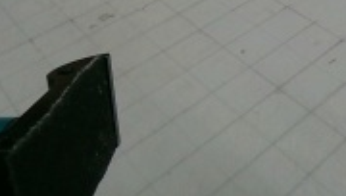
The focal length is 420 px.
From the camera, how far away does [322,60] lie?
0.195 m

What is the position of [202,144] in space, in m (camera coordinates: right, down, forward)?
(0.013, 0.019, 0.174)

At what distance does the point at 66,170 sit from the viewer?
0.082 metres

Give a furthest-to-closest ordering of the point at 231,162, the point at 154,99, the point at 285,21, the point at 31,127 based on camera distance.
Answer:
the point at 285,21
the point at 154,99
the point at 231,162
the point at 31,127

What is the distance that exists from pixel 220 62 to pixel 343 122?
66 mm

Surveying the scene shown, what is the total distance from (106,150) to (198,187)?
0.230ft

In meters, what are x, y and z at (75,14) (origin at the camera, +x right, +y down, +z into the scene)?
(-0.054, -0.048, 0.247)

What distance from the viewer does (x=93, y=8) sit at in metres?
0.249

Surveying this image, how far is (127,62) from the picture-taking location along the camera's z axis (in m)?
0.214

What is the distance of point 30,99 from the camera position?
208 mm

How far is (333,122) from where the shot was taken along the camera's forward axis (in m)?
0.170

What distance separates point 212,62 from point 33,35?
102 mm

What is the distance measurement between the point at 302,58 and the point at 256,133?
0.050m

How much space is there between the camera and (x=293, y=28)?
8.41 inches

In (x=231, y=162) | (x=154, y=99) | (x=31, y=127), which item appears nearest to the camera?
(x=31, y=127)

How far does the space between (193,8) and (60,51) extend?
0.074m

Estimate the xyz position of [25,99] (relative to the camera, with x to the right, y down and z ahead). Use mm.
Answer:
(-67, 0, 208)

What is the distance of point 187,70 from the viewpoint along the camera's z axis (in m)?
0.204

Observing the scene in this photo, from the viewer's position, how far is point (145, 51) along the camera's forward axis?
0.218m

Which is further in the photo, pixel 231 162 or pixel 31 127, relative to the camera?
pixel 231 162

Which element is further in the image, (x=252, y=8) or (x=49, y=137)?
(x=252, y=8)

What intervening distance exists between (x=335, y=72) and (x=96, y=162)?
0.441 feet
